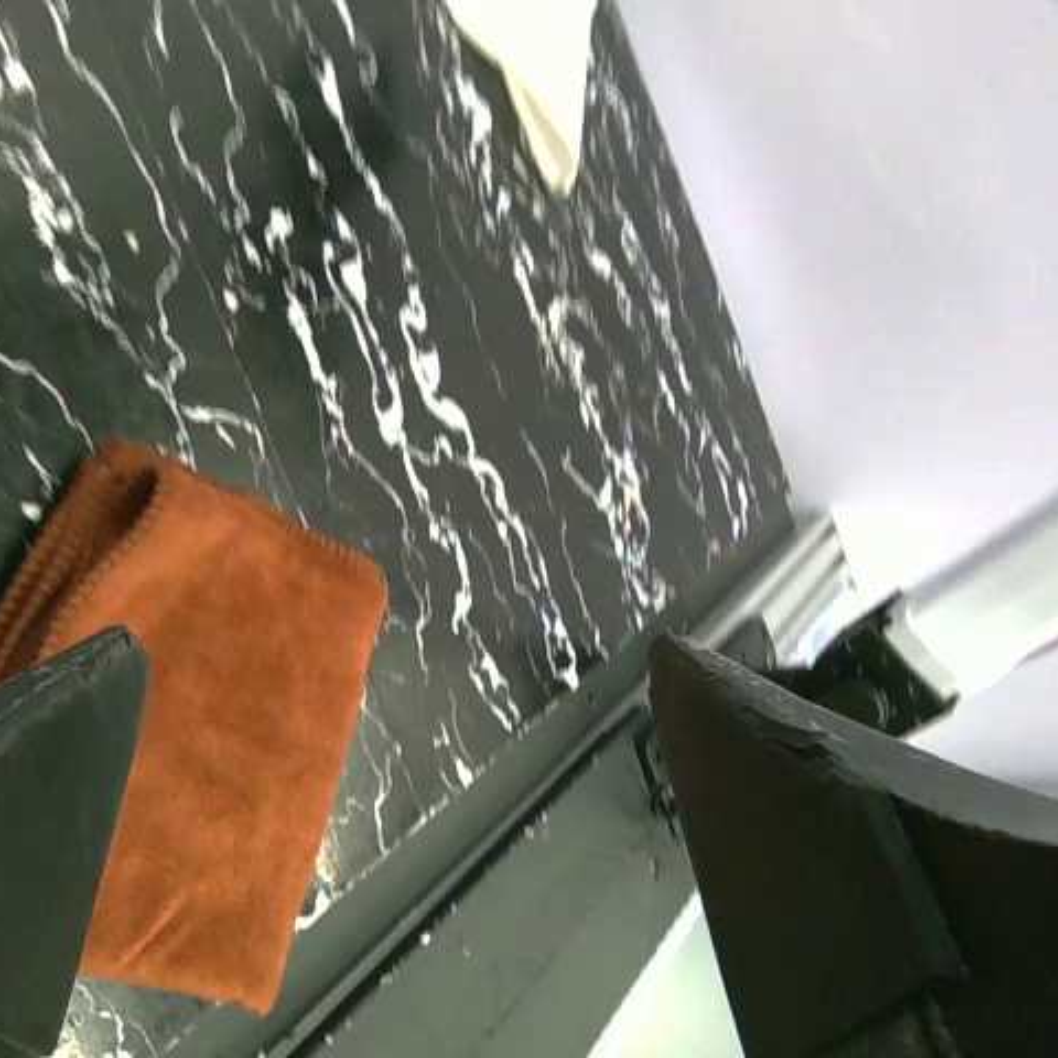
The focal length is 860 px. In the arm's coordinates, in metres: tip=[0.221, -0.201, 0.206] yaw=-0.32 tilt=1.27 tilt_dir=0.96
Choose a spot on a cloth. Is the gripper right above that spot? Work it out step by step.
Cloth: pixel (250, 611)
Where the gripper would land: (12, 714)
Error right in the picture ≈ 0.076 m
Error up in the picture ≈ 0.043 m
Picture right, in the arm's axes = (cos(yaw), sin(yaw)) = (cos(-0.32), sin(-0.32)) = (0.949, -0.315)
Picture up, in the arm's axes = (-sin(yaw), cos(yaw)) = (0.315, 0.949)
Move = error right × picture right + error up × picture up = 0.076 × (0.949, -0.315) + 0.043 × (0.315, 0.949) = (0.086, 0.017) m
New position = tip + move = (0.221, -0.201) + (0.086, 0.017) = (0.307, -0.184) m
Distance to move = √(0.086² + 0.017²) = 0.088 m
Lined up (within 0.02 m)? 0.088 ≥ 0.02, so no
